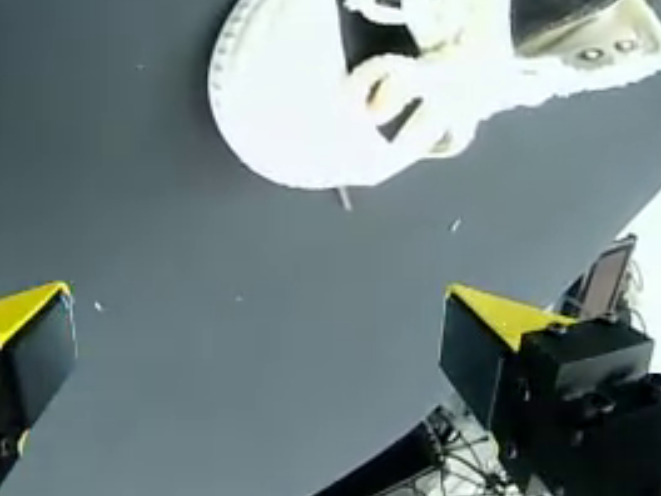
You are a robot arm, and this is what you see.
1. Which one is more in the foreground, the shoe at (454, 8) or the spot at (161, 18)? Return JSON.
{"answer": "shoe at (454, 8)"}
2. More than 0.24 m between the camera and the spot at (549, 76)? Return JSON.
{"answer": false}
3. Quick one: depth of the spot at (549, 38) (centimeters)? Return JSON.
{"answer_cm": 17.9}
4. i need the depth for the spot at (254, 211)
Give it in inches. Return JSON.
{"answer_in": 9.8}
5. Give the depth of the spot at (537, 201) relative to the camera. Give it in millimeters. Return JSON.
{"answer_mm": 321}
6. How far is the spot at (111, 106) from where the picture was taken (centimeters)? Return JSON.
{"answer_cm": 20.2}
